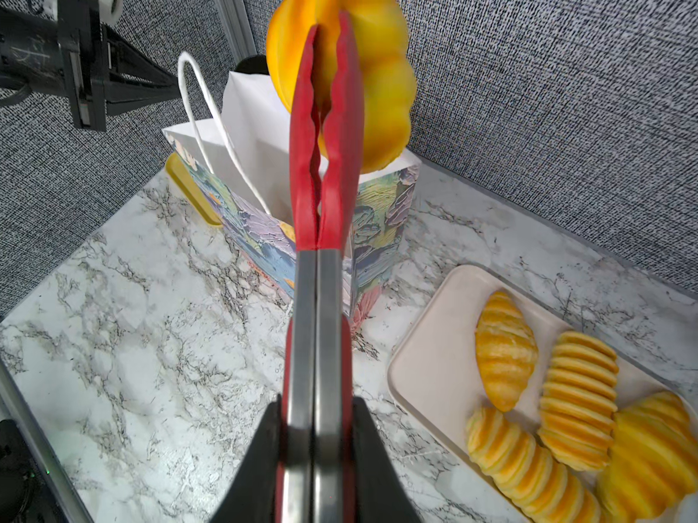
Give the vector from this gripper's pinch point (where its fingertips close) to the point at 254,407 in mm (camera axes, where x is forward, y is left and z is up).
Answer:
(308, 123, -143)

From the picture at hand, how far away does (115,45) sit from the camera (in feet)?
0.785

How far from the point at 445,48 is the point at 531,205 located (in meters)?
0.270

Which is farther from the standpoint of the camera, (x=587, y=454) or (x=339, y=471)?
(x=587, y=454)

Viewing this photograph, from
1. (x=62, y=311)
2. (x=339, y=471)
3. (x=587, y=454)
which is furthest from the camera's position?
(x=62, y=311)

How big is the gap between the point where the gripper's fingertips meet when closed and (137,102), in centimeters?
32.2

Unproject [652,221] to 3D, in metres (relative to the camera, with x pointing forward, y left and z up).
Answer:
(0.441, -0.394, 0.050)

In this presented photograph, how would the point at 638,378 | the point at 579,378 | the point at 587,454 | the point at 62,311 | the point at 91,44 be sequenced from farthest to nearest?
the point at 62,311 > the point at 638,378 > the point at 579,378 > the point at 587,454 > the point at 91,44

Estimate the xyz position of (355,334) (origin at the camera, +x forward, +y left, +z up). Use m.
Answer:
(0.441, -0.006, -0.100)

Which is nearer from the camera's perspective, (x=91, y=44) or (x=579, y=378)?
(x=91, y=44)

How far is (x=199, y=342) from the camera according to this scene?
1.428 feet

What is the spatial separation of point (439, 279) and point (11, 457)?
66.3cm

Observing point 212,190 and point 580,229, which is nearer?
point 212,190

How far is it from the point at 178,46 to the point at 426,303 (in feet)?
2.126

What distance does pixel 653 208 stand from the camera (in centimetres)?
42.9

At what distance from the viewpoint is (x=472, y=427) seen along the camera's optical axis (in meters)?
0.369

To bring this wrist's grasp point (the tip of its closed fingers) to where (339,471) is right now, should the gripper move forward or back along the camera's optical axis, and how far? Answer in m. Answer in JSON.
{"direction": "back", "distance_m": 0.017}

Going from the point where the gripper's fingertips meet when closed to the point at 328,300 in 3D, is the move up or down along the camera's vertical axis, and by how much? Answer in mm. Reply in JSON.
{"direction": "up", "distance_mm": 38}

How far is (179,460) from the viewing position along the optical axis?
1.235 feet

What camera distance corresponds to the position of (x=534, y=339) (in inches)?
17.36

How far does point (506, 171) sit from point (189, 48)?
641 mm

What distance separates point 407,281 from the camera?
1.557ft

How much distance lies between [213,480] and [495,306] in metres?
0.434

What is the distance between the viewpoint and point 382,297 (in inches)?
18.32

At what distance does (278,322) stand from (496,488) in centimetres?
32.8

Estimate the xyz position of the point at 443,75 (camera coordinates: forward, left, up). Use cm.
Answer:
(46.1, -13.9, 26.5)

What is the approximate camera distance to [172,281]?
47.4 cm
